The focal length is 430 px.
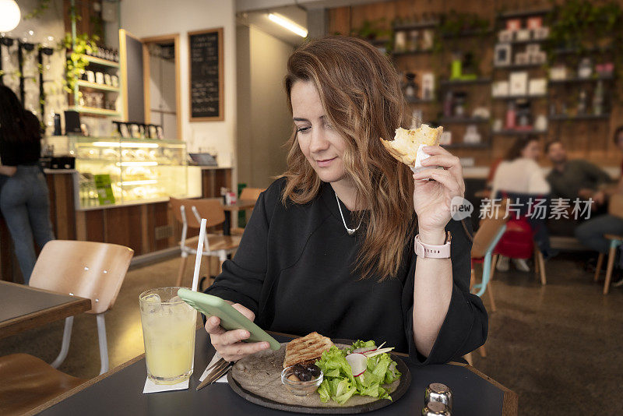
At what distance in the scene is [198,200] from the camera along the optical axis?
379 cm

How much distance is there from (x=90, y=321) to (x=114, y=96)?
4742mm

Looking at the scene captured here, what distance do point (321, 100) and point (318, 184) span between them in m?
0.26

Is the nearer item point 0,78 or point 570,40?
point 570,40

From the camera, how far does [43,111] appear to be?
231 inches

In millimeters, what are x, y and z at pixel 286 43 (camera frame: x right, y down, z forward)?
(-404, -2632, 6902)

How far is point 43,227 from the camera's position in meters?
3.41

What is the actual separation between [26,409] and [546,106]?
8.52 feet

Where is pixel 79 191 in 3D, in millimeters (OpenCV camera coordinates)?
(-2164, -156, 4035)

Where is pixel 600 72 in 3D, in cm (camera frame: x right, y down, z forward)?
(148, -70, 222)

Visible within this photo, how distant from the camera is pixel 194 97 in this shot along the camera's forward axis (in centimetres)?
636

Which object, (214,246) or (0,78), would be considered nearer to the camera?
(214,246)

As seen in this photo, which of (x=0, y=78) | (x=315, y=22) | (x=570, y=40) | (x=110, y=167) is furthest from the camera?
(x=0, y=78)

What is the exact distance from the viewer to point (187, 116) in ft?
21.1

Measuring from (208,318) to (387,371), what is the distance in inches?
13.5

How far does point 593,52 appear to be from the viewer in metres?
2.21

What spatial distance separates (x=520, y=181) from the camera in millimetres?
2814

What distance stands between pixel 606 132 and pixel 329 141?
6.77 feet

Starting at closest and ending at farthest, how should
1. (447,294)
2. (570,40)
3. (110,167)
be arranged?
(447,294), (570,40), (110,167)

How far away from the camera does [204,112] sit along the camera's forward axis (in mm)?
6309

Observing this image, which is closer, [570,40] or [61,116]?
[570,40]

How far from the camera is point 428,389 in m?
0.60

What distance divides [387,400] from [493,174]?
2289 mm
